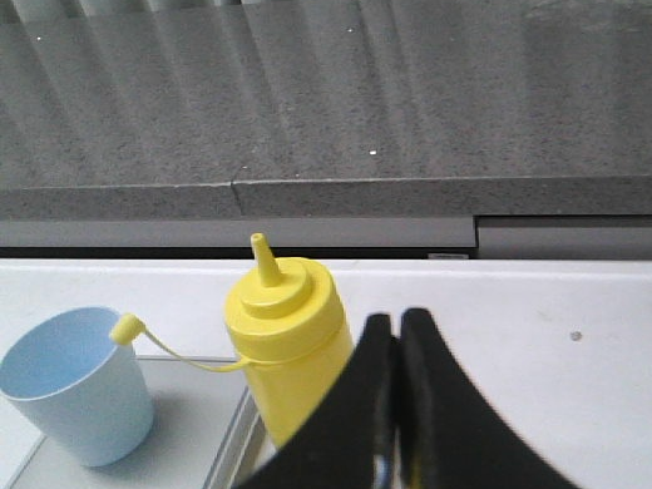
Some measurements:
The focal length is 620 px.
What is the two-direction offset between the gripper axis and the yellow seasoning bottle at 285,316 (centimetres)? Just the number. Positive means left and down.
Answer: 6.1, 10.0
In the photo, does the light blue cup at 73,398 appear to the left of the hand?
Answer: Yep
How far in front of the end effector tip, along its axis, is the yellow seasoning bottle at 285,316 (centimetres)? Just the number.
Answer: 17.3
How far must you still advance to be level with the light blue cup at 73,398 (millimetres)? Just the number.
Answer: 198
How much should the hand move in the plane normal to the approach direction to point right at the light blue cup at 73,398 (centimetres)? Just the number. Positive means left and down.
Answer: 19.3, 17.0
